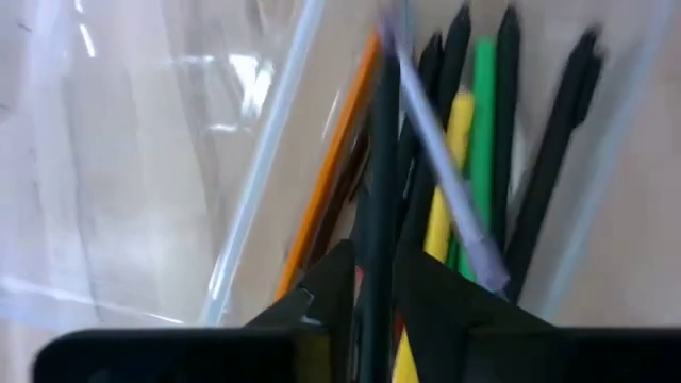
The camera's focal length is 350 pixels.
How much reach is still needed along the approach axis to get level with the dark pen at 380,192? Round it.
0.05 m
